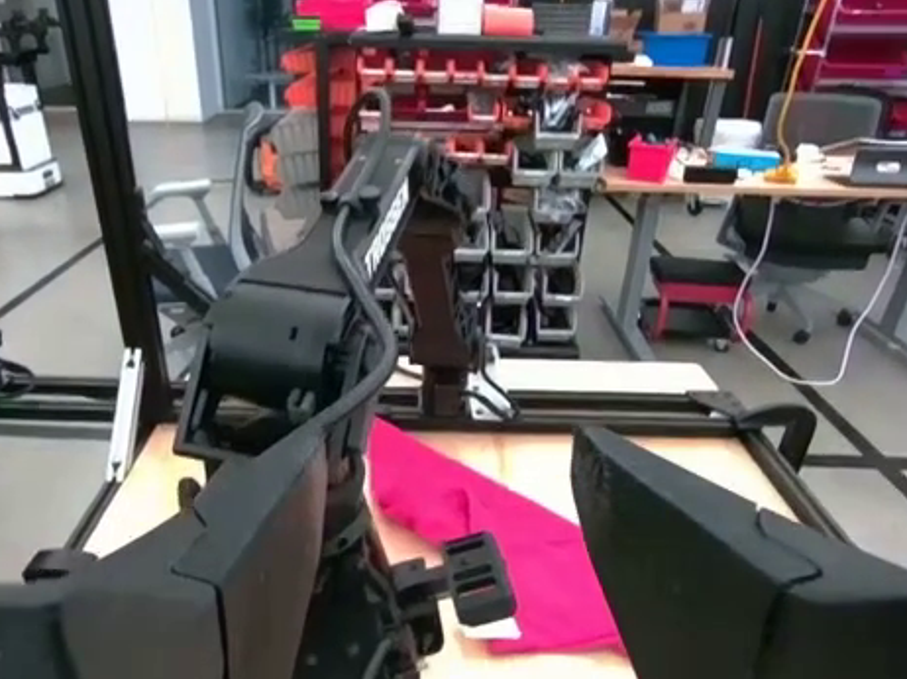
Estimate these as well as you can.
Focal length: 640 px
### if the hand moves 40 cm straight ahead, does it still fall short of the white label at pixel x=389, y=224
No.

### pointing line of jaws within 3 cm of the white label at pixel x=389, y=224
Yes.

